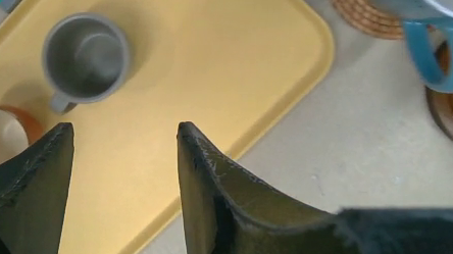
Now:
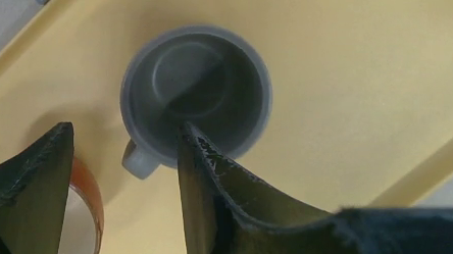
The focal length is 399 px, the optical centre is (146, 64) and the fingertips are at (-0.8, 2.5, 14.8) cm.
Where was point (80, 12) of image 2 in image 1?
[33, 19]
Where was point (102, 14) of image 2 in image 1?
[46, 19]
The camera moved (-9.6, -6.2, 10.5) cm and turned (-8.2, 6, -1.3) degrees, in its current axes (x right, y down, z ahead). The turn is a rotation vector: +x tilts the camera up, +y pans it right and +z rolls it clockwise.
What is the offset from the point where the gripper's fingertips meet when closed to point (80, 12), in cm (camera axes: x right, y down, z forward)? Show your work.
Match in image 1: (33, 19)
Lens distortion: small
With the camera's turn undone = (33, 19) rotated by (8.2, -6, 1.3) degrees = (-16, -46)
Shift in x = -16 - 80 = -96 px
Pixels from centre = -16 - 146 = -162 px
Depth = (focal length × move right - pixels from centre × move ahead) / shift = (399 × (-9.6) - (-162) × 10.5) / (-96) = (-3830.4 - (-1701)) / (-96) = -2129.4 / (-96) = 22.2 cm
Right of the camera = (x - centre x) × depth / focal length = (80 - 146) × 22.2 / 399 = -3.7 cm
Down from the camera = (y - centre y) × depth / focal length = (12 - 64) × 22.2 / 399 = -2.9 cm
Offset = (right, down, depth) - fingertips = (-3.7, -2.9, 22.2) - (-0.8, 2.5, 14.8) = (-2.9, -5.4, 7.4) cm
Is that point where the fingertips would close? no
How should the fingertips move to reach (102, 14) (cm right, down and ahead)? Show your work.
Match in image 1: (46, 19)
Lens distortion: small
With the camera's turn undone = (46, 19) rotated by (8.2, -6, 1.3) degrees = (-2, -46)
Shift in x = -2 - 102 = -104 px
Pixels from centre = -2 - 146 = -148 px
Depth = (focal length × move right - pixels from centre × move ahead) / shift = (399 × (-9.6) - (-148) × 10.5) / (-104) = (-3830.4 - (-1554)) / (-104) = -2276.4 / (-104) = 21.9 cm
Right of the camera = (x - centre x) × depth / focal length = (102 - 146) × 21.9 / 399 = -2.4 cm
Down from the camera = (y - centre y) × depth / focal length = (14 - 64) × 21.9 / 399 = -2.7 cm
Offset = (right, down, depth) - fingertips = (-2.4, -2.7, 21.9) - (-0.8, 2.5, 14.8) = (-1.6, -5.2, 7.1) cm
Is that point where the fingertips would close? no
